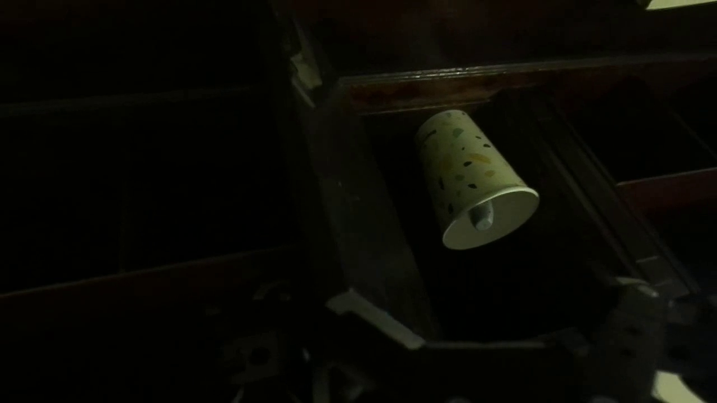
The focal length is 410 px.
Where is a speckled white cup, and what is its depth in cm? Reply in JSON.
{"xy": [476, 186], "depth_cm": 32.3}
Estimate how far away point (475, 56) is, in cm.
35.5
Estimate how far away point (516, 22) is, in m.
0.336
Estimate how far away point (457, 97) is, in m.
0.381
